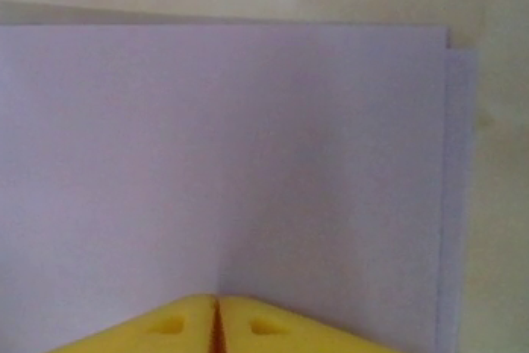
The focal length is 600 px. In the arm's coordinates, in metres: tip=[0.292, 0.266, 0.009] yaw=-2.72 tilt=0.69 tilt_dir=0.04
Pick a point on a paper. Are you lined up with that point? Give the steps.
Paper: at (149, 165)
Going straight down, the gripper lands at: (225, 325)
Offset right in the picture ≈ -0.014 m
Offset up in the picture ≈ 0.024 m
Picture right, in the arm's axes = (cos(yaw), sin(yaw)) = (cos(-2.72), sin(-2.72)) = (-0.912, -0.409)
Picture up, in the arm's axes = (-sin(yaw), cos(yaw)) = (0.409, -0.912)
Move = offset right · picture right + offset up · picture up = -0.014 · (-0.912, -0.409) + 0.024 · (0.409, -0.912) = (0.023, -0.016) m
New position = tip + move = (0.292, 0.266) + (0.023, -0.016) = (0.315, 0.250) m
Length of the move = √(0.023² + (-0.016)²) = 0.028 m
Lined up (within 0.02 m)? 0.028 ≥ 0.02, so no
